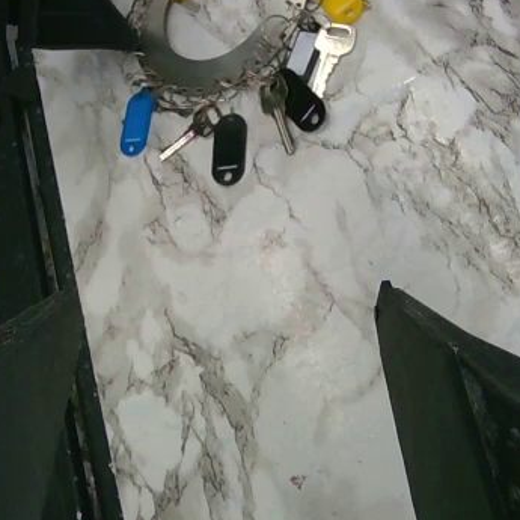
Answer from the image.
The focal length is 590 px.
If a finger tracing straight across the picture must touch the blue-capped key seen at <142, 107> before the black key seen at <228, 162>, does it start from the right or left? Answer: left
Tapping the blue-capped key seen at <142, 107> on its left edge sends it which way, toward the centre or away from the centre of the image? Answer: toward the centre
